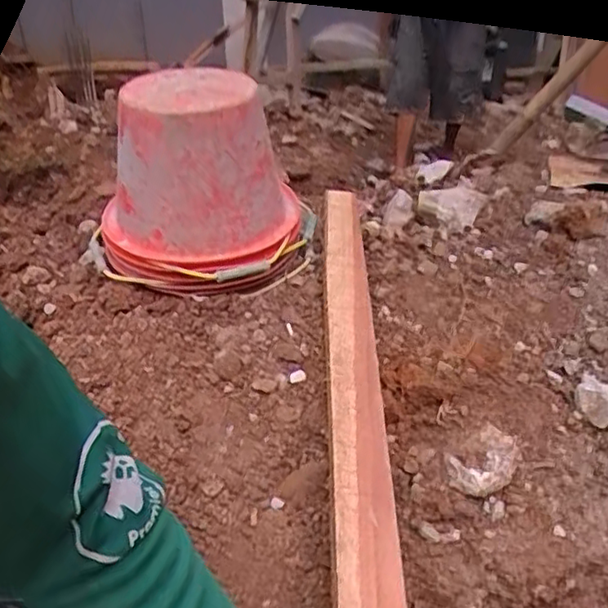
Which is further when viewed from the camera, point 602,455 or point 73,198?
point 73,198

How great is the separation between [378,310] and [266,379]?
0.18 metres

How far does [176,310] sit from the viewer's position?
865 mm

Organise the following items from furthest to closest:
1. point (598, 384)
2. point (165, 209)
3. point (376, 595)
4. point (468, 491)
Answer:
point (165, 209) > point (598, 384) > point (468, 491) > point (376, 595)

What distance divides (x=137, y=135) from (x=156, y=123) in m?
0.04

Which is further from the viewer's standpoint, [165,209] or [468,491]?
[165,209]

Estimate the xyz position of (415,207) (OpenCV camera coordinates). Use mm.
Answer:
(190, -164, 1063)

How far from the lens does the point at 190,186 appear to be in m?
0.81

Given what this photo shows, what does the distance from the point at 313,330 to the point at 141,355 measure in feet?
0.73

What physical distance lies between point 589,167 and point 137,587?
117.0cm

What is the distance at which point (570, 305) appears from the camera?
0.82 meters

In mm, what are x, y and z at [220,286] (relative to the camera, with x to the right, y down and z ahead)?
(-116, -24, 859)

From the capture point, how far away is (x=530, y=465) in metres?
0.68

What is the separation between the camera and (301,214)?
1005 mm

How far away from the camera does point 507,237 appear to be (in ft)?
3.18

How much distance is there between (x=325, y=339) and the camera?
0.80m

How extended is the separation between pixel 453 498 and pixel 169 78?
659 millimetres

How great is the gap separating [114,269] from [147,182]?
0.503ft

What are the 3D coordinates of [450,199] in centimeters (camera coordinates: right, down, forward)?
(23.6, -16.8, 100.1)

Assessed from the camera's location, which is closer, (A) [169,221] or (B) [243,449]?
(B) [243,449]

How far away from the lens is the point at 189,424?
2.416 ft

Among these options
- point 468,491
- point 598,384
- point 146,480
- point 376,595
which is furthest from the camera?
point 598,384

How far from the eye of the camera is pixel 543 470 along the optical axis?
68.2 centimetres
